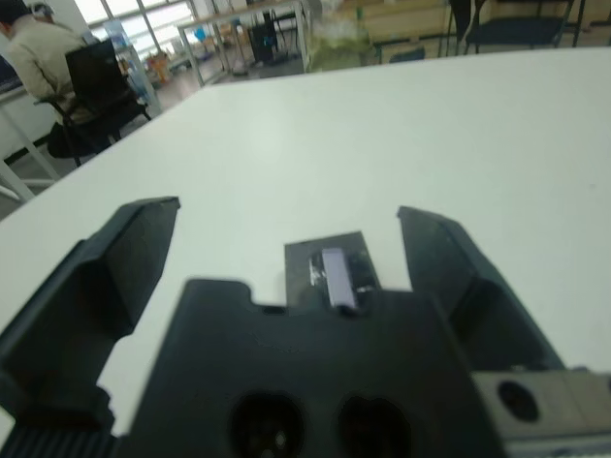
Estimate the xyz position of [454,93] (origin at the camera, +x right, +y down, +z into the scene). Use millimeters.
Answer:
(197, -180, 392)

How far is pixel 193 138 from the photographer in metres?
0.463

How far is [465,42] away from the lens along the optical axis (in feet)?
5.960

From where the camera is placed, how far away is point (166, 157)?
42.7 centimetres

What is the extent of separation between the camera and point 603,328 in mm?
144

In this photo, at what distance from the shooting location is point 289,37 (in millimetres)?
3996

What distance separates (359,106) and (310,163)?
0.517 ft

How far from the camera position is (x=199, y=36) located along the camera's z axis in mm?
4839

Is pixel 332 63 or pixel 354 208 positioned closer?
pixel 354 208

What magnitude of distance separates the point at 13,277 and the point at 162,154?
25.0 centimetres

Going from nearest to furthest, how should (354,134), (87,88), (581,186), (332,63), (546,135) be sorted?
(581,186) < (546,135) < (354,134) < (87,88) < (332,63)

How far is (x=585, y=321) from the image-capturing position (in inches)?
5.83

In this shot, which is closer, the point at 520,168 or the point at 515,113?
the point at 520,168

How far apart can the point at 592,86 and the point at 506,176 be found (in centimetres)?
22.5

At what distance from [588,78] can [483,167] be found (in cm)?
24.7

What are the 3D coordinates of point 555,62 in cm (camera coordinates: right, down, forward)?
(34.3, -23.0, 40.3)

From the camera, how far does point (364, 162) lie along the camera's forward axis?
30.4 centimetres
